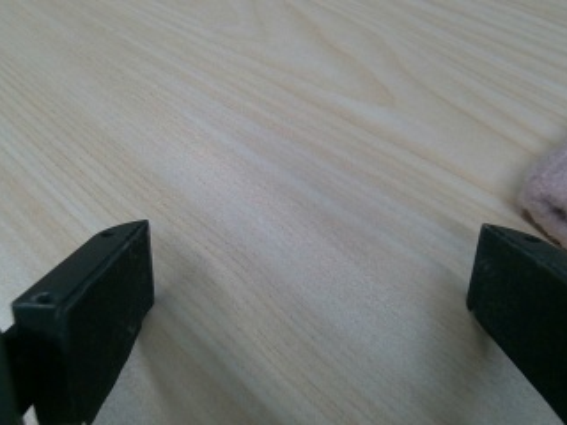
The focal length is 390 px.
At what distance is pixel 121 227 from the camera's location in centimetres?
8.0

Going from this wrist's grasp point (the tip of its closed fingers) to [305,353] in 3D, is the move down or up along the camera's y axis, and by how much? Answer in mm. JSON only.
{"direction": "down", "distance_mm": 28}

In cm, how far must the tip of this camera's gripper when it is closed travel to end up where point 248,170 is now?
2.7

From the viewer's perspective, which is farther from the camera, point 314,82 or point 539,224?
point 314,82

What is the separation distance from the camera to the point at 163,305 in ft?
0.33

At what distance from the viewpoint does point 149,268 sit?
9.1 cm

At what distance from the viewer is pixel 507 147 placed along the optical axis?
12.8 cm

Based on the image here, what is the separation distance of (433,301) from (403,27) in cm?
11.2

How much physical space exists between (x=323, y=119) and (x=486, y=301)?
76 millimetres

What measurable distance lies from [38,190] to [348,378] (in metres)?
0.10

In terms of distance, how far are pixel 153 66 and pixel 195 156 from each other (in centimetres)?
4.6

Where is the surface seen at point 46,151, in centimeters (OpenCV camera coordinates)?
(-7.7, -2.0, 12.2)

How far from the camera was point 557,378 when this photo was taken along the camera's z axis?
2.59 inches

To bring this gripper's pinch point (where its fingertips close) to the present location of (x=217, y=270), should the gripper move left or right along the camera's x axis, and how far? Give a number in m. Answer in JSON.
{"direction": "left", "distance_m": 0.024}

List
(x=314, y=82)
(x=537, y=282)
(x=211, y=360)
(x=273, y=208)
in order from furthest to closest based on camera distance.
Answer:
(x=314, y=82)
(x=273, y=208)
(x=211, y=360)
(x=537, y=282)

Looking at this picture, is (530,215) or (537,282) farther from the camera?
(530,215)

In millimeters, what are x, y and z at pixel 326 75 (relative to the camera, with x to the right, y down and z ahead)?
(16, -50, 142)

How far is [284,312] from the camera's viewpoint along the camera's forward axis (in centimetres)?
9.9

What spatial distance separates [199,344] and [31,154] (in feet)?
0.28

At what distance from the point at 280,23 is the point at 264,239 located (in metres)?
0.10

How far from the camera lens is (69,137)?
4.92 inches

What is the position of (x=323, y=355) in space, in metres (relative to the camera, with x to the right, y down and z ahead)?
(0.010, 0.035, 0.095)

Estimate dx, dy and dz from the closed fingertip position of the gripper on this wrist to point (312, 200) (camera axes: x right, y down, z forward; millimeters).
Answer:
(3, -10, 3)

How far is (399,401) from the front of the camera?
0.09 m

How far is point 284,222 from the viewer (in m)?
0.11

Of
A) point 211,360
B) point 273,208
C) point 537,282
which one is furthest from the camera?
point 273,208

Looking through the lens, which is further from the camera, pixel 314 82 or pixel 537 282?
pixel 314 82
